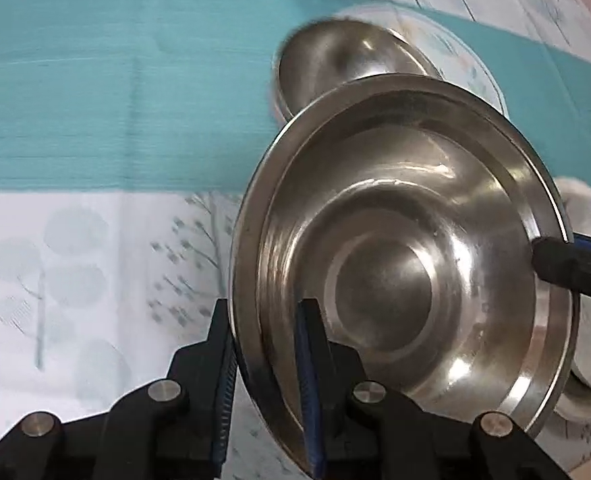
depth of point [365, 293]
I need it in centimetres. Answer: Approximately 16.7 centimetres
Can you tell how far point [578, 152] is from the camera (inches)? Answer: Approximately 15.3 inches
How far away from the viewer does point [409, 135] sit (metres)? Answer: Approximately 0.152 metres
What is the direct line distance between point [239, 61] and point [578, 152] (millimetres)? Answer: Approximately 384 millimetres
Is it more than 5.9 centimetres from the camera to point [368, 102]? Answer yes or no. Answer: Yes
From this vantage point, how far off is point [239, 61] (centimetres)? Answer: Approximately 30.7 centimetres
